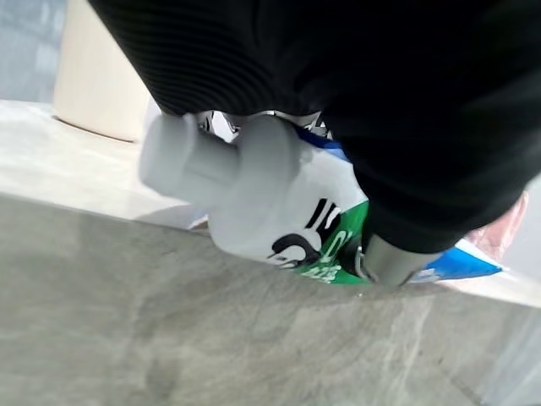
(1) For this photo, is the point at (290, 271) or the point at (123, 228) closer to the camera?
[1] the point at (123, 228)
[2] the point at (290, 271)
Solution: 1
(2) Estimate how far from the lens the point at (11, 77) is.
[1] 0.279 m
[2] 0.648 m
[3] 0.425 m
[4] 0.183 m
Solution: 3
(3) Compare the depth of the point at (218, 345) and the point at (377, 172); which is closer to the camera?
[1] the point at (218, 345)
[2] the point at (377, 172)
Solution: 2
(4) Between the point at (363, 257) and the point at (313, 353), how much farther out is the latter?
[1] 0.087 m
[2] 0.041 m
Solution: 1
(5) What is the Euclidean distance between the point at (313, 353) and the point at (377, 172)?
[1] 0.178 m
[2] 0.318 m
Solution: 1
